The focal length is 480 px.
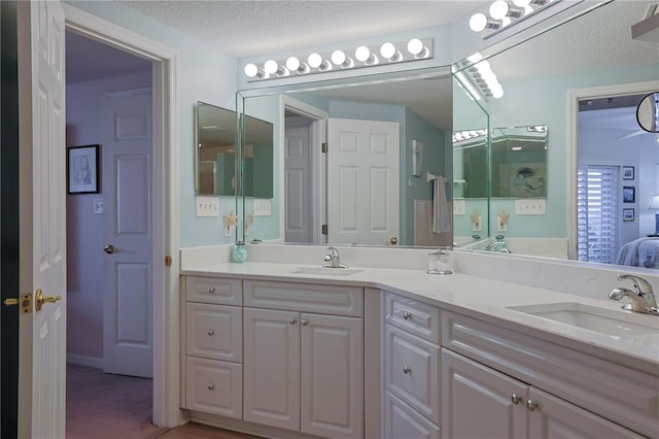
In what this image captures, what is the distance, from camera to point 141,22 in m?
2.50

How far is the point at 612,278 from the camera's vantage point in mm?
1718

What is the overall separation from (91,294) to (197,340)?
1568 millimetres

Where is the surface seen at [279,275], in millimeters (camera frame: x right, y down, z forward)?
(-251, 282, 2434)

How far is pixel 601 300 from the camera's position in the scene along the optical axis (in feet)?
5.68

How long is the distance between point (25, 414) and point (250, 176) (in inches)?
78.5

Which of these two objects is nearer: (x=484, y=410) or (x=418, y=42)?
(x=484, y=410)

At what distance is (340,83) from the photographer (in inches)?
115

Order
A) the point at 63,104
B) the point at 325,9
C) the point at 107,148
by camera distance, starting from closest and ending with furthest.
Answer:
the point at 63,104 → the point at 325,9 → the point at 107,148

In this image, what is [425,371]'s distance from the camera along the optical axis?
184 cm

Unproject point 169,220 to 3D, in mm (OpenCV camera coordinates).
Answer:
(-871, 3, 2639)

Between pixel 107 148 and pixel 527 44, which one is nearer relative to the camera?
pixel 527 44

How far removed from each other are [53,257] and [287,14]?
1.62 metres

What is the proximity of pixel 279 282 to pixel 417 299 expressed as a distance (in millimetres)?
794

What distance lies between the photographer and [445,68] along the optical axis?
264 centimetres

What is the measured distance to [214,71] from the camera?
300 centimetres

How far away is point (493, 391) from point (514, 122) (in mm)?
1224

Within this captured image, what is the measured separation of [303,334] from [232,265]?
0.76 m

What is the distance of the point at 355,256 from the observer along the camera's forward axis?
285 centimetres

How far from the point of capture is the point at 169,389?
2.64m

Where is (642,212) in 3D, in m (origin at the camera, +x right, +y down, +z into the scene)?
(1.03, -0.02, 1.60)

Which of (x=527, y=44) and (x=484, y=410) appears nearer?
(x=484, y=410)

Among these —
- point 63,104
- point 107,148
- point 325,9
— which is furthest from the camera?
point 107,148
